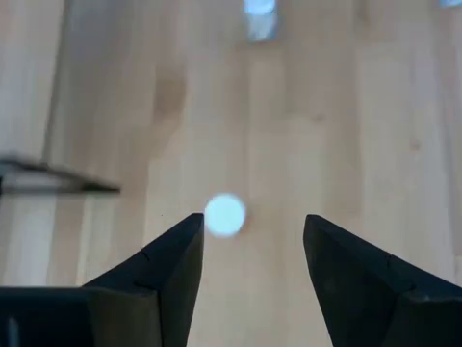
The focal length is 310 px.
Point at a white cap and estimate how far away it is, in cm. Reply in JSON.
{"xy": [224, 214], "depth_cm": 34.0}
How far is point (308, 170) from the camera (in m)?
0.40
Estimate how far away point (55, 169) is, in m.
0.31
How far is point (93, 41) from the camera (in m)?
0.49
